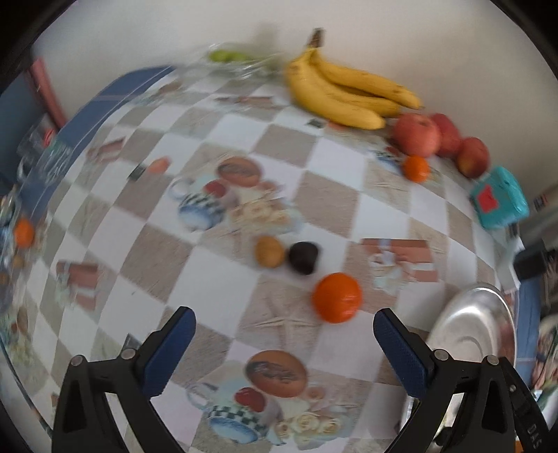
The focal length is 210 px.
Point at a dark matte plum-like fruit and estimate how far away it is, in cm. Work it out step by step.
Position in the image: (303, 257)
Endpoints: (297, 273), (306, 241)
Size in pixels = √((306 − 297)² + (273 − 241)²) = 33 px
True size ≈ 2.7 cm
Depth = focal length × true size / size in pixels = 210 × 2.7 / 33 = 17.2 cm
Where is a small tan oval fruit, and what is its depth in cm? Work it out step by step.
Position in the image: (269, 251)
Endpoints: (269, 236), (269, 268)
Size in pixels = 268 − 236 = 32 px
True size ≈ 2.6 cm
Depth = focal length × true size / size in pixels = 210 × 2.6 / 32 = 17.1 cm
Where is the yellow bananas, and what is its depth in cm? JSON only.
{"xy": [345, 93], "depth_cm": 25.4}
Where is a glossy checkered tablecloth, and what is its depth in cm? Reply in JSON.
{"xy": [195, 264], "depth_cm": 17.9}
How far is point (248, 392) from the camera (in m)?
0.143
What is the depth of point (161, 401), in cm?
12.8
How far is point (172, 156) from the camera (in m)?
0.220
